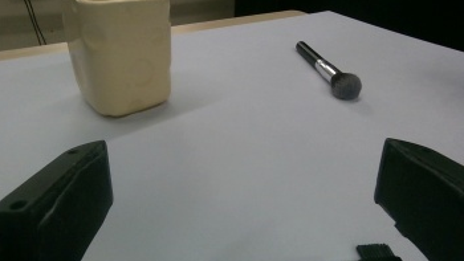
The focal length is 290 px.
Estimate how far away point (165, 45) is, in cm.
26.9
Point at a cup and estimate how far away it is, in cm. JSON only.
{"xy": [116, 11], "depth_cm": 22.3}
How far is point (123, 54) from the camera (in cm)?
24.7
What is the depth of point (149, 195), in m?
0.212
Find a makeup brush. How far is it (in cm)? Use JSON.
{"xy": [344, 82], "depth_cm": 34.2}
